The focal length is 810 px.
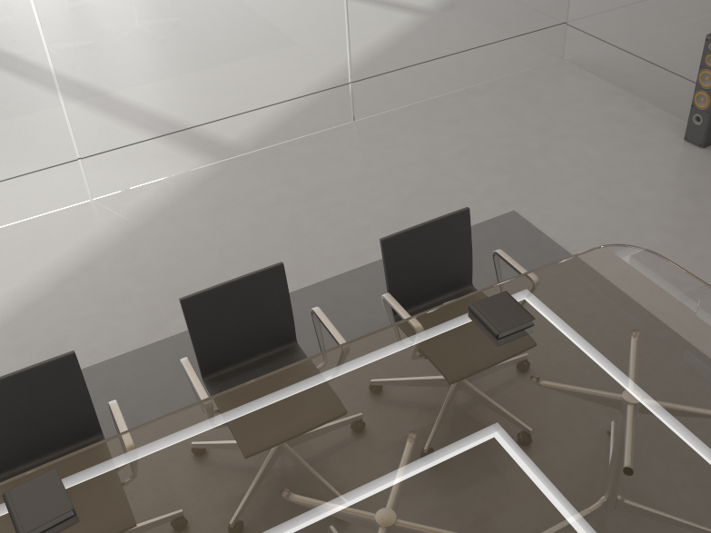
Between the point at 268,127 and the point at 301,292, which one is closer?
the point at 301,292

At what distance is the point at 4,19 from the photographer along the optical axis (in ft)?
14.0

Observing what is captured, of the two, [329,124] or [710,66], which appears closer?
[710,66]

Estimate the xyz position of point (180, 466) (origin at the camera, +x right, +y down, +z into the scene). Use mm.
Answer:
(-534, 608, 2452)

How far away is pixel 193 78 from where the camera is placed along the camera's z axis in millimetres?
4958

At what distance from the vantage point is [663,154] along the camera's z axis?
512 cm

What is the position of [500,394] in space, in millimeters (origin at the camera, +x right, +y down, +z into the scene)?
(469, 413, 2614)

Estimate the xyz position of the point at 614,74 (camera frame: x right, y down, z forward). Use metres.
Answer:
(1.88, -1.39, 5.87)

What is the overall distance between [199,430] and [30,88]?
9.29 ft

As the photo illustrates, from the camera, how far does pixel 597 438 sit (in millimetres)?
2455

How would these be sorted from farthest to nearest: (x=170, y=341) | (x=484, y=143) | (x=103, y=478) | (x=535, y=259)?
(x=484, y=143), (x=535, y=259), (x=170, y=341), (x=103, y=478)

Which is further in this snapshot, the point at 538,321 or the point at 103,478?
the point at 538,321

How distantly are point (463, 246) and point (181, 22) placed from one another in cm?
242

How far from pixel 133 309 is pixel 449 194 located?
1.98 meters

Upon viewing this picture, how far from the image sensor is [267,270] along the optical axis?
10.1 ft

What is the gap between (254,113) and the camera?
5294 mm

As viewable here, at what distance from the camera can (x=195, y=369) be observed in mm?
3809

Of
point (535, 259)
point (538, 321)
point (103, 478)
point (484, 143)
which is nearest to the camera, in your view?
point (103, 478)

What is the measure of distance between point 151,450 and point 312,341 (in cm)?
149

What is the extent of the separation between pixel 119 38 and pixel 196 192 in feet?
3.38

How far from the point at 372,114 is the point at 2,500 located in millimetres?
3986

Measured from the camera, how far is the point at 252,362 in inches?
126

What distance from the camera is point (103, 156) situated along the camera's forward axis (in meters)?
4.95
